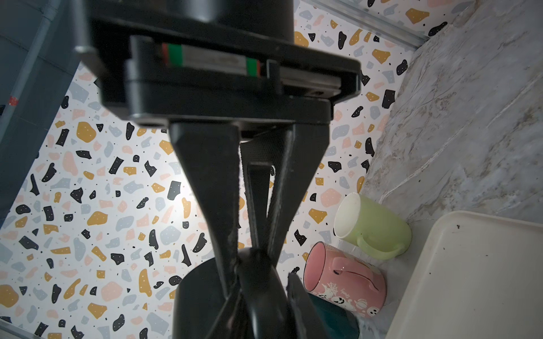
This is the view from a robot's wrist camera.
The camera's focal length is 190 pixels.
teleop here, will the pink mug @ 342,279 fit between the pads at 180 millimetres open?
yes
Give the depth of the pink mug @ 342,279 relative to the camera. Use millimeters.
308 millimetres
